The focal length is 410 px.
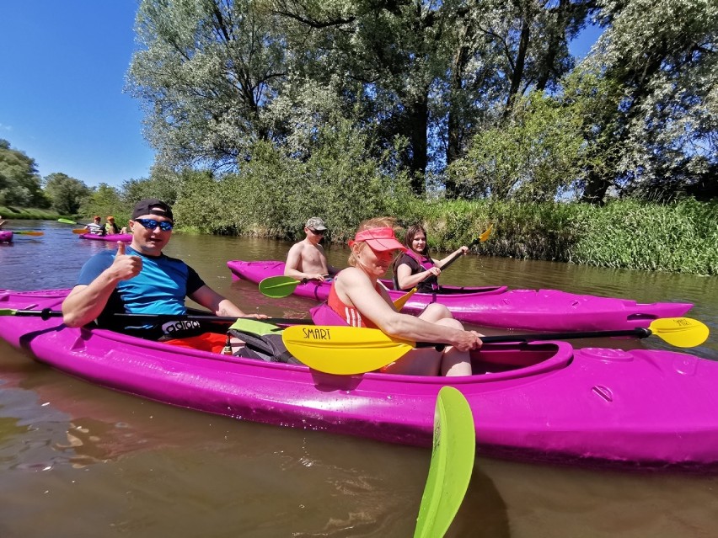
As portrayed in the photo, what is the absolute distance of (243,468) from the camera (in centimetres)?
212

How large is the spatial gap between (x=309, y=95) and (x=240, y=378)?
1498 centimetres

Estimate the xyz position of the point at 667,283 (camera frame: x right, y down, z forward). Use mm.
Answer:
(6579, 306, 8695)

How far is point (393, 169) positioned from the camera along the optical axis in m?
19.0

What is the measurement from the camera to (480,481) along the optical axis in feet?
6.84

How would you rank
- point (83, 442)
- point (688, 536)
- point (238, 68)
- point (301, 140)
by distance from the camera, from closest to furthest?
point (688, 536) → point (83, 442) → point (301, 140) → point (238, 68)

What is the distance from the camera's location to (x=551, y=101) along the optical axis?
40.7ft

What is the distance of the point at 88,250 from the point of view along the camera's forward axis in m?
11.1

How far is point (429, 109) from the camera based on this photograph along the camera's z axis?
671 inches

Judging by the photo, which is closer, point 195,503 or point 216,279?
point 195,503

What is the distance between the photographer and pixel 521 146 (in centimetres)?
1220

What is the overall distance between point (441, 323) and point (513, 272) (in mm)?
7686

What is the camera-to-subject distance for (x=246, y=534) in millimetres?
1692

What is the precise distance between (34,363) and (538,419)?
3.76 meters

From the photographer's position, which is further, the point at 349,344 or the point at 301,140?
the point at 301,140

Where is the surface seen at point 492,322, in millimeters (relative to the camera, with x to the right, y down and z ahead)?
(1676, 666, 5109)

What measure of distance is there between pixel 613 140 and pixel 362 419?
15076 millimetres

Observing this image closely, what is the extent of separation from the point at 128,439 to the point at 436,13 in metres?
18.7

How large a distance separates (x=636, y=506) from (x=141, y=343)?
9.84 ft

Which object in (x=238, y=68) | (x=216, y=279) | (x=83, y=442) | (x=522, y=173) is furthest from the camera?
(x=238, y=68)

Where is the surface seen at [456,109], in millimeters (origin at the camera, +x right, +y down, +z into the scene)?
(4042, -6614, 16906)

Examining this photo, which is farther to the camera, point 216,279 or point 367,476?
point 216,279

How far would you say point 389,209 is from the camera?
14484 millimetres
